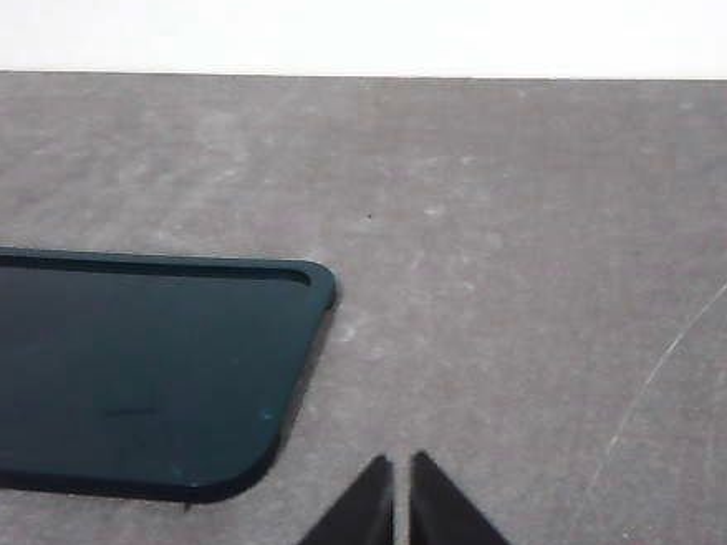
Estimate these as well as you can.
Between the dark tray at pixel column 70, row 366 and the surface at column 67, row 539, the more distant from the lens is the dark tray at pixel column 70, row 366.
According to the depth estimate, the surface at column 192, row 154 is 56.1 centimeters from the camera.
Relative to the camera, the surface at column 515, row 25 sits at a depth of 66.5 centimeters.
